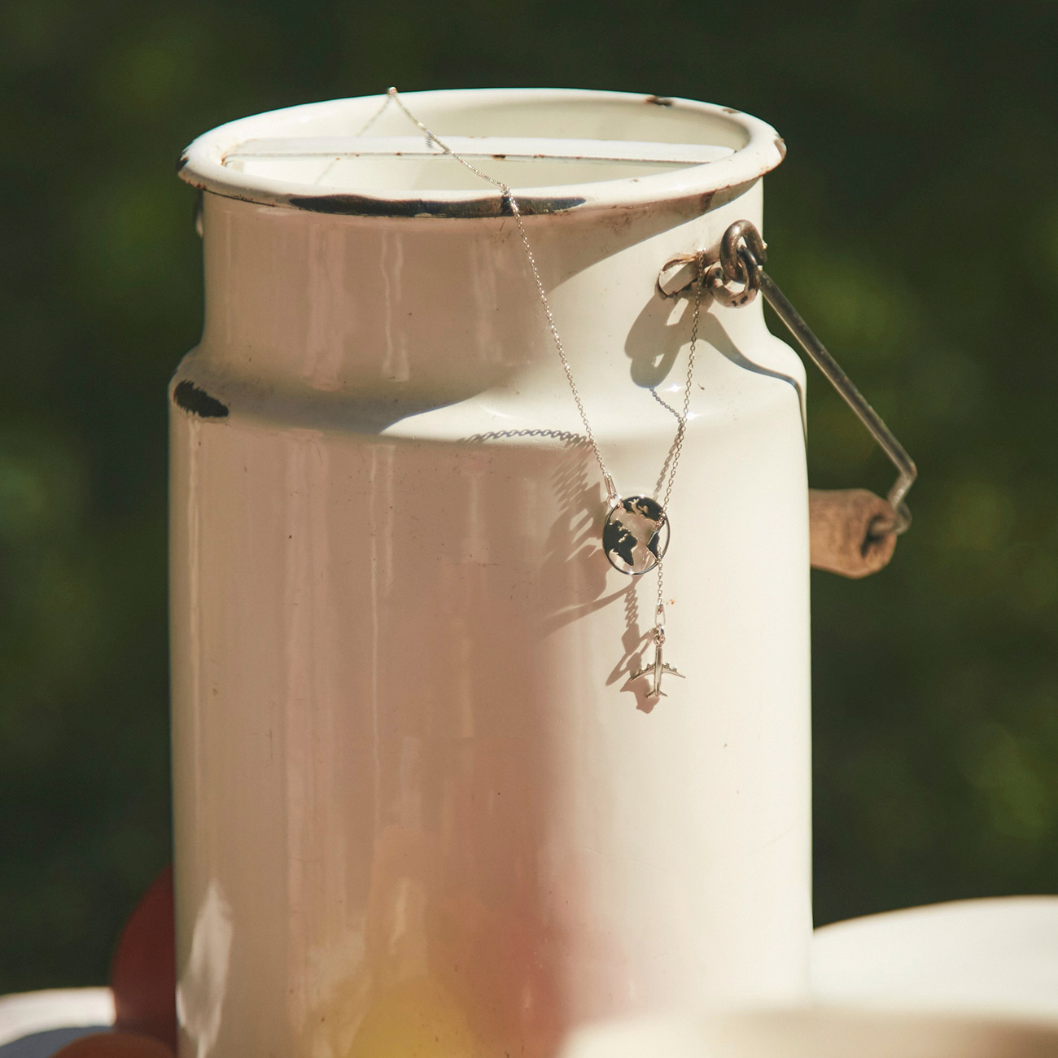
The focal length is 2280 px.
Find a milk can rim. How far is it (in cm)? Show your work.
Location: (483, 202)
Edge pixels: (178, 168), (783, 155)
Span in pixels = √((783 - 178)² + (168 - 155)²) = 605 px
Actual span ≈ 11.2 cm
Depth = focal length × actual span / span in pixels = 2280 × 11.2 / 605 = 42.2 cm
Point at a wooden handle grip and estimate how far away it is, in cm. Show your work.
Location: (850, 531)
Edge pixels: (818, 489), (877, 570)
Span in pixels = √((877 - 818)² + (570 - 489)²) = 100 px
Actual span ≈ 2.4 cm
Depth = focal length × actual span / span in pixels = 2280 × 2.4 / 100 = 54.7 cm
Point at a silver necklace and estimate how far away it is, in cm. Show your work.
Location: (623, 515)
Edge pixels: (395, 88), (678, 672)
Span in pixels = √((678 - 395)² + (672 - 88)²) = 649 px
Actual span ≈ 12.1 cm
Depth = focal length × actual span / span in pixels = 2280 × 12.1 / 649 = 42.5 cm
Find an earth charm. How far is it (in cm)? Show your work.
Location: (636, 535)
Edge pixels: (627, 574), (644, 496)
Span in pixels = √((644 - 627)² + (574 - 496)²) = 80 px
Actual span ≈ 1.5 cm
Depth = focal length × actual span / span in pixels = 2280 × 1.5 / 80 = 42.8 cm
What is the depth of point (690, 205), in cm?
42.7
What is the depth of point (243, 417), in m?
0.435
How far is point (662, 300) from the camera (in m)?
0.431
